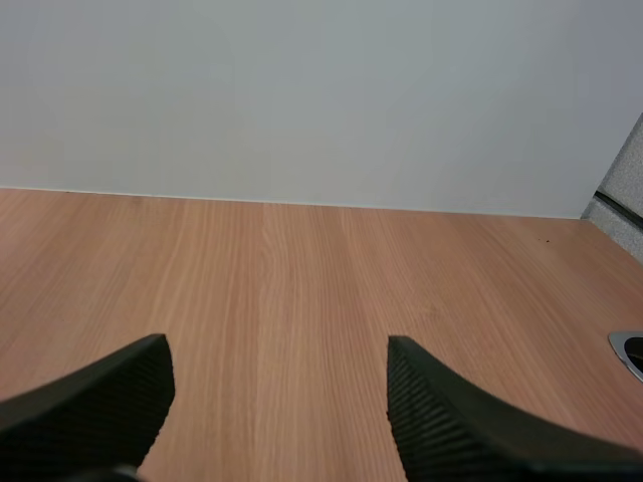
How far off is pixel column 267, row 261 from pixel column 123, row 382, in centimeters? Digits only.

26.3

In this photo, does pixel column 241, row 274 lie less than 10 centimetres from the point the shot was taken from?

No.

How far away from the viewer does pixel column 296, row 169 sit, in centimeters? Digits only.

41.5

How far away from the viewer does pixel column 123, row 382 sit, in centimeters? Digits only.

8.9

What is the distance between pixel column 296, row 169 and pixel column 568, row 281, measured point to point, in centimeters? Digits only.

29.9

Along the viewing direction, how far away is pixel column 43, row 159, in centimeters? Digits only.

37.8

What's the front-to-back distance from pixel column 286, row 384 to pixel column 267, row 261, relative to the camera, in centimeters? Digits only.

9.8

